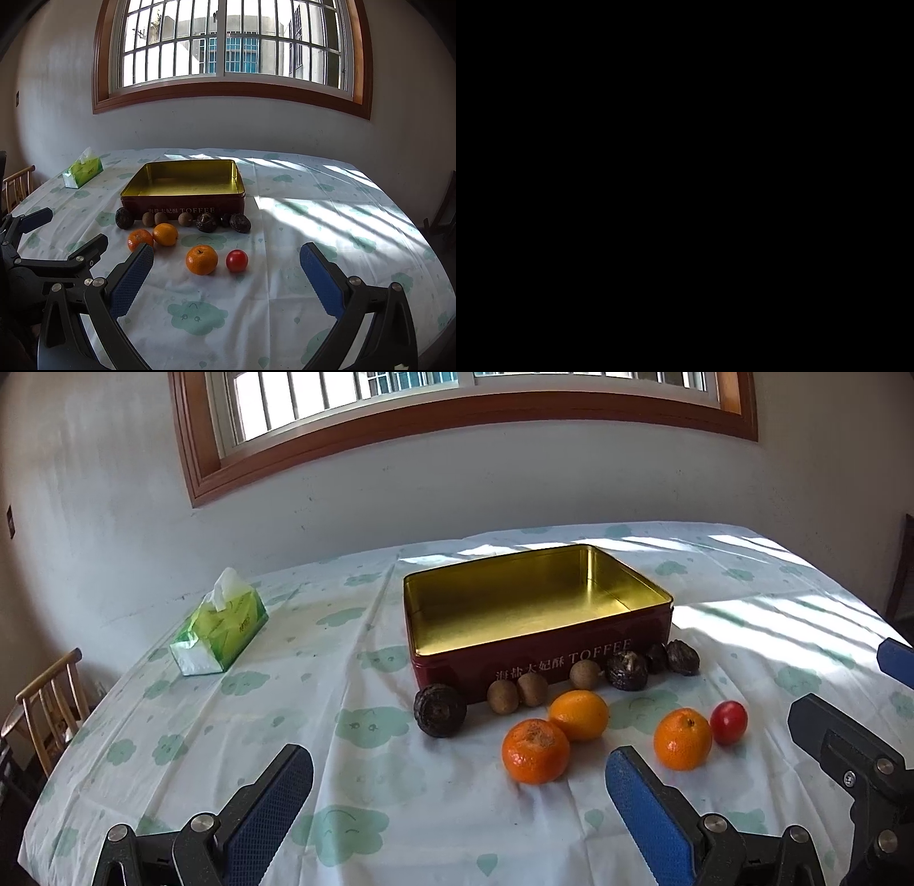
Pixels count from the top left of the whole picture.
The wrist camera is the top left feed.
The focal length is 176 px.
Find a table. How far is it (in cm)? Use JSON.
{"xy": [328, 199], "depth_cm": 37.7}
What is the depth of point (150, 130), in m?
0.792
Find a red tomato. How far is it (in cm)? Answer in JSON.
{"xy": [236, 260], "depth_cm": 20.8}
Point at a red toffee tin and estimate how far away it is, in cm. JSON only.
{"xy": [182, 201], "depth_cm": 29.2}
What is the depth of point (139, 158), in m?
0.601
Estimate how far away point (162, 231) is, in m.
0.241
